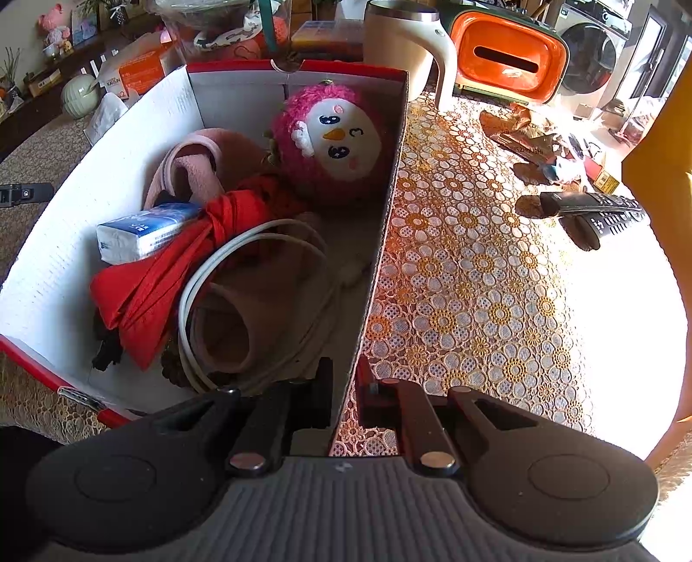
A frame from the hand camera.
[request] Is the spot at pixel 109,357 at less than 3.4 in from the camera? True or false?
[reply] False.
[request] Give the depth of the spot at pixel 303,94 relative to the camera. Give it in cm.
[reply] Around 20.4 cm.
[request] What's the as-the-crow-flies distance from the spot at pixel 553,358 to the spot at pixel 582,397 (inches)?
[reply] Around 1.8 in.
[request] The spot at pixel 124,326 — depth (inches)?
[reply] Around 5.1 in.
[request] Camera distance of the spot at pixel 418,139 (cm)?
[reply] Around 33.1 cm.
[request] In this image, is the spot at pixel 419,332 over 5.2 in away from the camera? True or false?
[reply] True.
